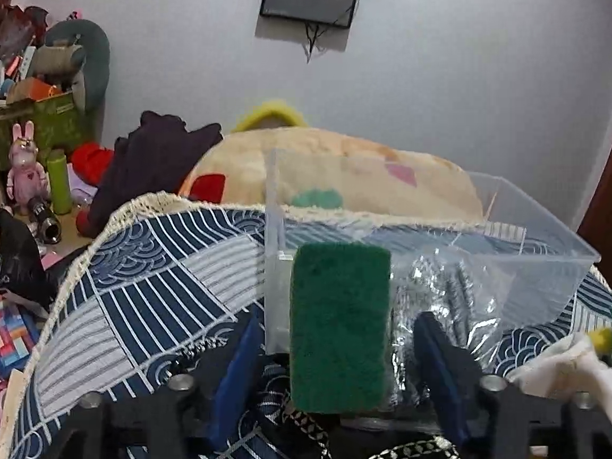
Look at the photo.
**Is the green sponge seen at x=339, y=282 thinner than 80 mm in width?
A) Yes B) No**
A

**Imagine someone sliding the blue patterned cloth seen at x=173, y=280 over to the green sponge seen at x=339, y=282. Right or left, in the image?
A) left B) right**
B

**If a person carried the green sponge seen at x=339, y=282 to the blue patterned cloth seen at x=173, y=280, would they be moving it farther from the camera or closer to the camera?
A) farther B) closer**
A

